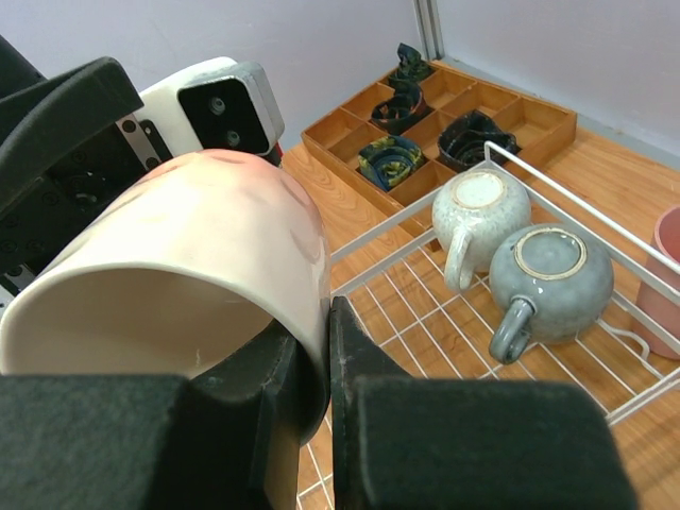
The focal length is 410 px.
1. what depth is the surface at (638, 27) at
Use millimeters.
approximately 472 mm
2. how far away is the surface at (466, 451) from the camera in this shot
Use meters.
approximately 0.030 m
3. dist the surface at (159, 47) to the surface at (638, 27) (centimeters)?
approximately 65.9 cm
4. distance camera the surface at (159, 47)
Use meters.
approximately 0.654 m
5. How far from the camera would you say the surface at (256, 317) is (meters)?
approximately 0.154 m
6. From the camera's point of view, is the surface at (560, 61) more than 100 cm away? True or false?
false
